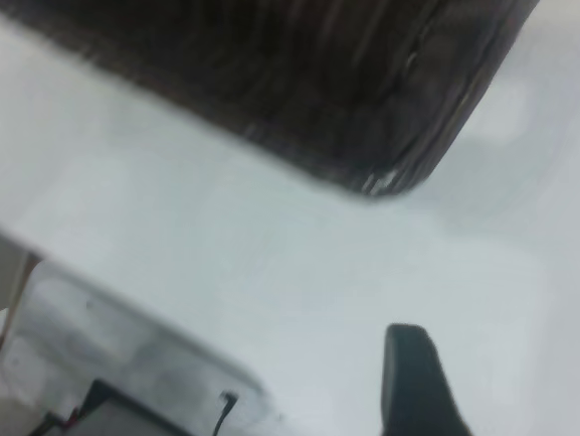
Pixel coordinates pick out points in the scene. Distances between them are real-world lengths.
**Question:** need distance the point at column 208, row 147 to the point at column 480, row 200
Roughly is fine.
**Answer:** roughly 7 inches

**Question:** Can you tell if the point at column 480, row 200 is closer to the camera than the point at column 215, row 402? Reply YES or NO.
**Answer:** YES

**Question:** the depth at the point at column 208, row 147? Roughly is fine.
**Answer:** roughly 17 inches

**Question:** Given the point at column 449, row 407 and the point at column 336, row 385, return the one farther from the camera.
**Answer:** the point at column 336, row 385

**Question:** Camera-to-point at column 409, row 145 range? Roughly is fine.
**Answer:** roughly 12 inches

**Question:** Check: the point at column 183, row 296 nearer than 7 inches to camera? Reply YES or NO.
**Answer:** NO

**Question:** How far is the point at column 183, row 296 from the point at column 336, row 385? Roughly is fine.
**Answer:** roughly 5 inches

